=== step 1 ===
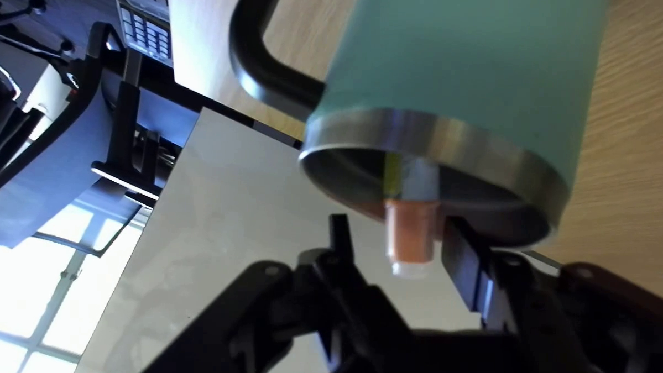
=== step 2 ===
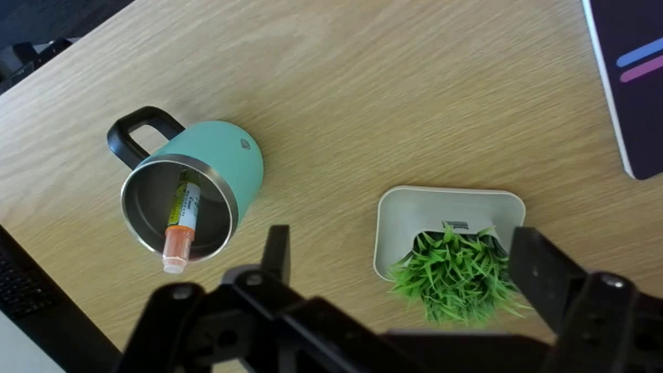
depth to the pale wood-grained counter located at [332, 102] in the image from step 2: 0.37 m
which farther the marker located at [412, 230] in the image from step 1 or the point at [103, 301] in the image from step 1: the point at [103, 301] in the image from step 1
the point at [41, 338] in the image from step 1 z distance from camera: 3.04 m
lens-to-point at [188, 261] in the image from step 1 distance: 0.56 m
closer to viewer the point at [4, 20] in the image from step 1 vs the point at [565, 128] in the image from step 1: the point at [565, 128] in the image from step 1
